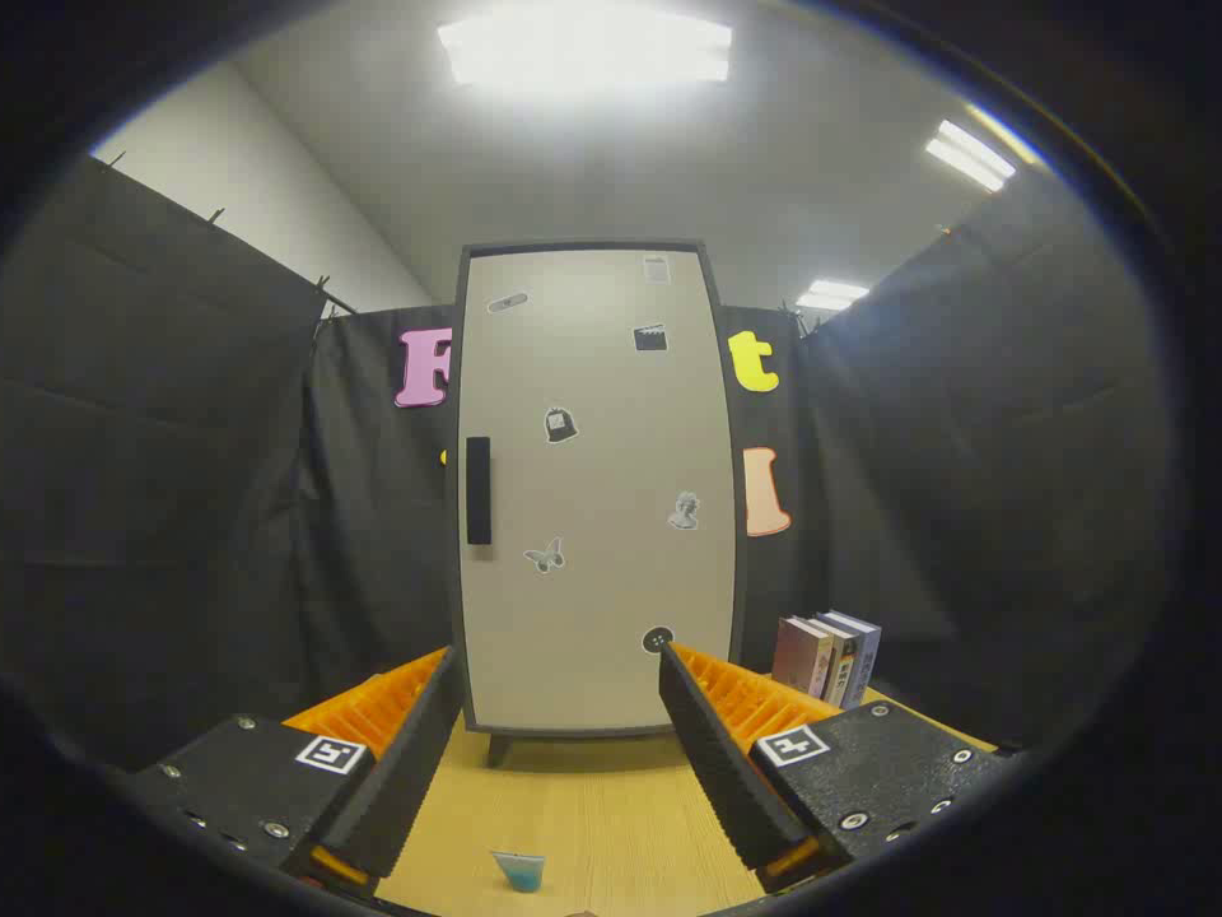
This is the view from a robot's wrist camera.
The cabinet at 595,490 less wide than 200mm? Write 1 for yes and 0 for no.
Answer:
0
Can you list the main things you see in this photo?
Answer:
Cabinet, stickers, books, colourful letters, small blue-and-clear item, gripper fingers, black curtains, ceiling lights
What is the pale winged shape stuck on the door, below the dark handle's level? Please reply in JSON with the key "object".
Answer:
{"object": "butterfly sticker"}
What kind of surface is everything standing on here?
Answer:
Everything stands on a light, yellowish wood-grain surface.
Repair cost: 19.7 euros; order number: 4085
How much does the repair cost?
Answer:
The repair costs 19.7 euros.
